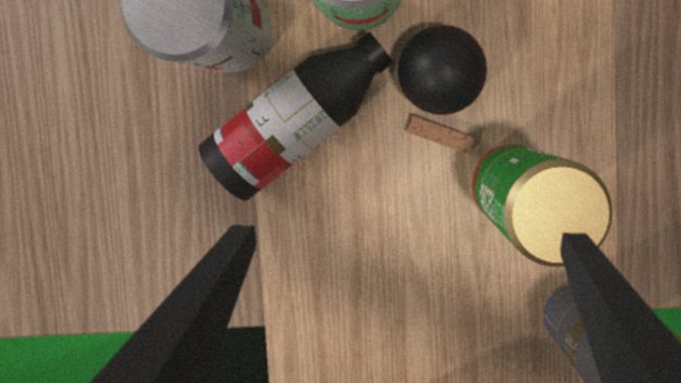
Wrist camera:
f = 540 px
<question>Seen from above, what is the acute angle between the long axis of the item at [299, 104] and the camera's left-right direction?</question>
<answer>39°.</answer>
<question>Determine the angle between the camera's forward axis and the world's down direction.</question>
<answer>11°.</answer>
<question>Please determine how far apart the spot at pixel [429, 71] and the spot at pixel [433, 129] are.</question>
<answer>6.8 centimeters.</answer>
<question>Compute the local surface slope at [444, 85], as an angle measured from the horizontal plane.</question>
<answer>22°.</answer>
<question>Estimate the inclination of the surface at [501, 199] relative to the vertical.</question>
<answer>1°.</answer>
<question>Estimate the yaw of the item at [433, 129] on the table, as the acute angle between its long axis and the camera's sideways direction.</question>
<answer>20°.</answer>
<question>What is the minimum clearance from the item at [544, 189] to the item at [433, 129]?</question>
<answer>1.1 centimeters.</answer>
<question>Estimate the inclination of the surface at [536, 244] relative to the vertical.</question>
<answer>90°.</answer>
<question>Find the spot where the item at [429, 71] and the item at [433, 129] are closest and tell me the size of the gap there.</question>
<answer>1.1 centimeters.</answer>
